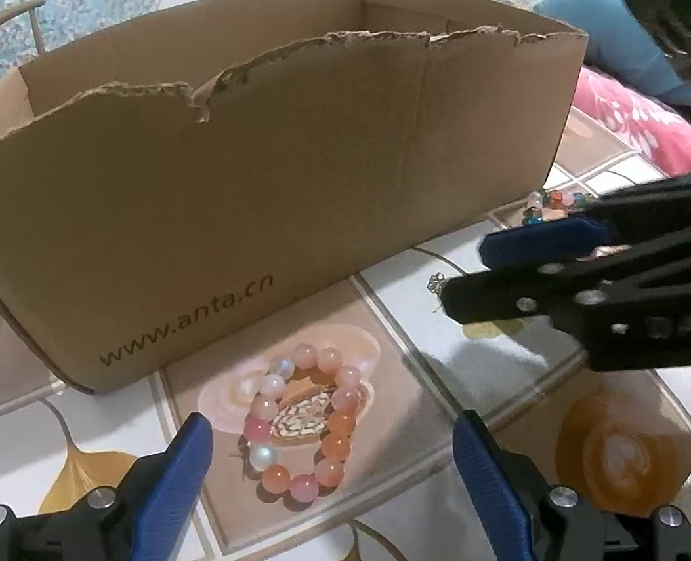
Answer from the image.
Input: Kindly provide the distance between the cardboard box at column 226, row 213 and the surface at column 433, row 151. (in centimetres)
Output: approximately 9.2 centimeters
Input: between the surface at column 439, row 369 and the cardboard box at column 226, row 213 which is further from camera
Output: the surface at column 439, row 369
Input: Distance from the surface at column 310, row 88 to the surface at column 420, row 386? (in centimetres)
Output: approximately 11.5 centimeters
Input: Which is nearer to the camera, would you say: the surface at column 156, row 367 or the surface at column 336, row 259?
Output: the surface at column 156, row 367
